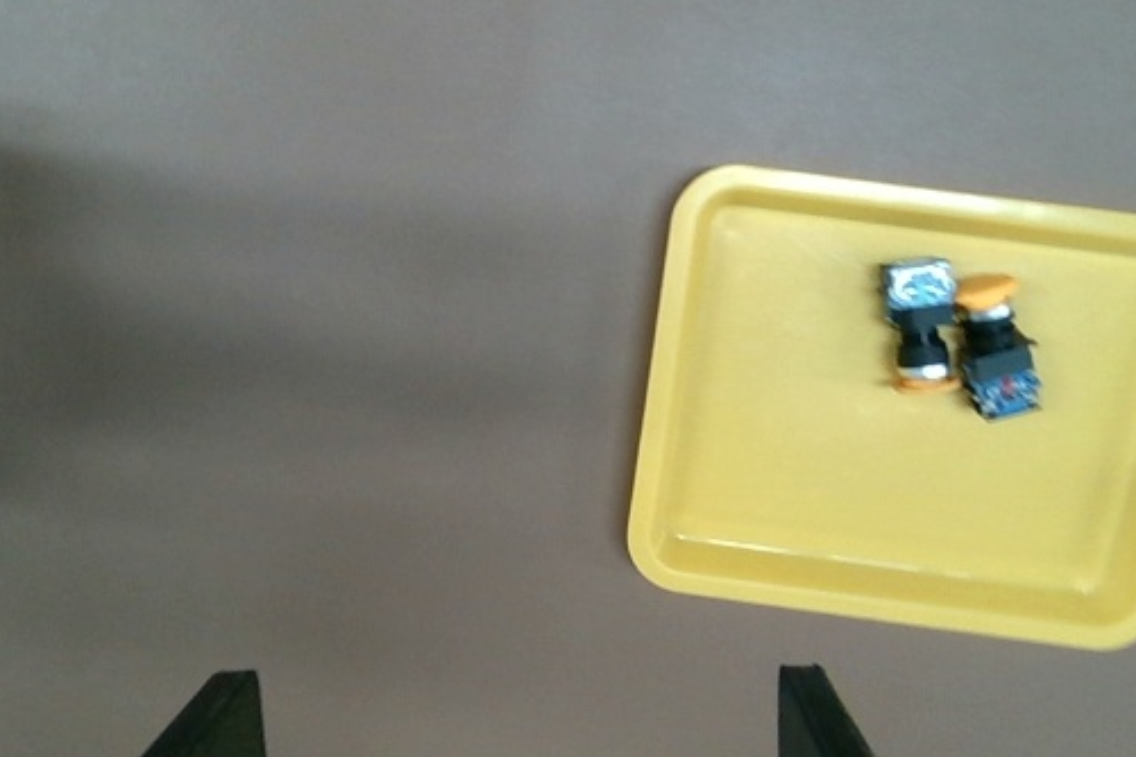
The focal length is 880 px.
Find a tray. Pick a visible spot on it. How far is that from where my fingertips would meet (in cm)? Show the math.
Where the fingertips would meet: pixel (521, 683), depth ≈ 16.4 cm
Tray: pixel (756, 499), depth ≈ 56.2 cm
Forward = object depth - fingertip depth = 56.2 - 16.4 = 39.8 cm
Right of the fingertips ≈ 12.4 cm
Down from the fingertips ≈ 2.7 cm
Straight-line distance = √(forward² + right² + down²) = √(39.8² + 12.4² + 2.7²) = 41.8 cm
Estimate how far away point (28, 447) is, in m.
0.590
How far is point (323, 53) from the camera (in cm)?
51.6
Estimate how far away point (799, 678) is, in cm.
14.3
